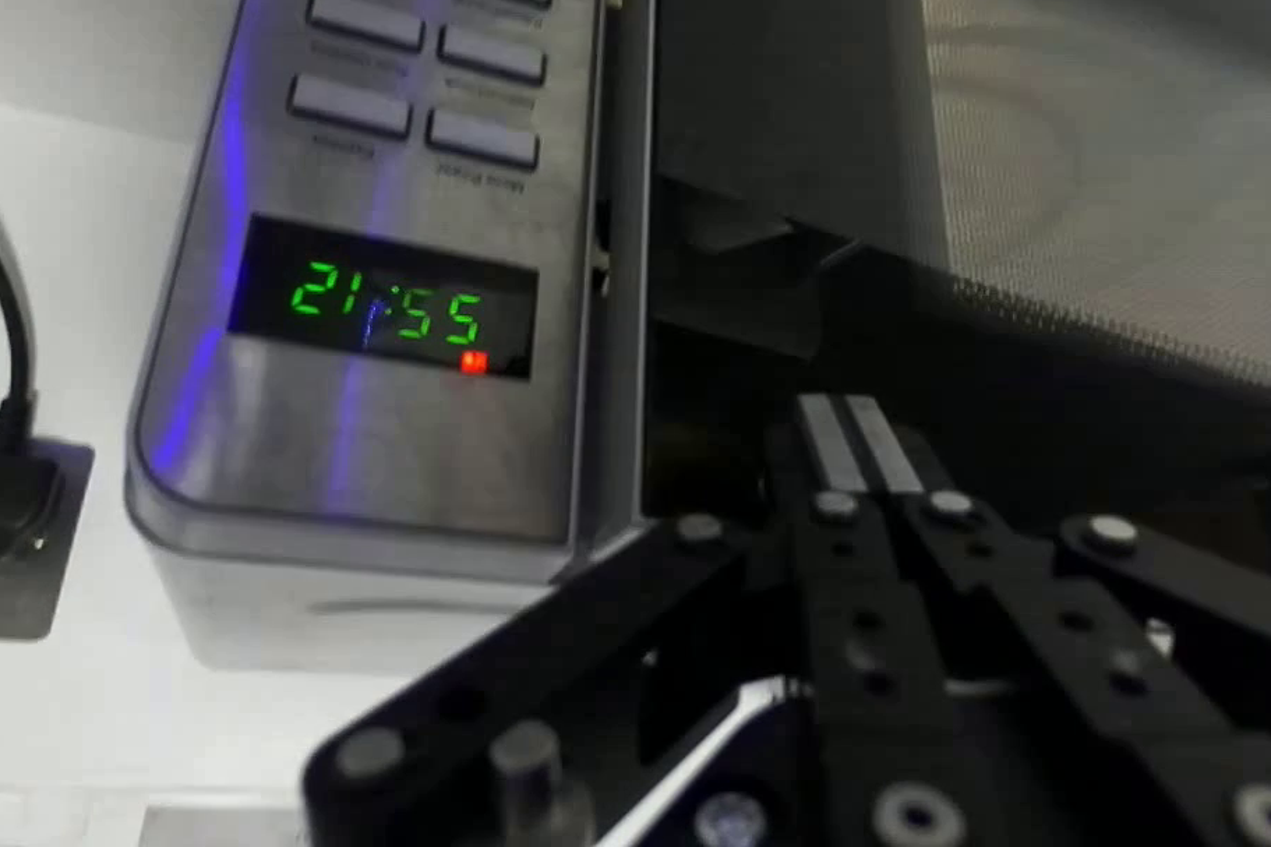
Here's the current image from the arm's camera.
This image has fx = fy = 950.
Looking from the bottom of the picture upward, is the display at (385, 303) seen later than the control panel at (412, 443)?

Yes.

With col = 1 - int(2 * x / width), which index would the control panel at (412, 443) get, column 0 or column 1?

Column 1.

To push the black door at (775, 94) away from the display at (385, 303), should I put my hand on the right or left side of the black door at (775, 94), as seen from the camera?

Left.

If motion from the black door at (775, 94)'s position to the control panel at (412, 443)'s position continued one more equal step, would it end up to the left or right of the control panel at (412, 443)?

Left.

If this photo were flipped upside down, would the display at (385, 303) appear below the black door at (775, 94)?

No.

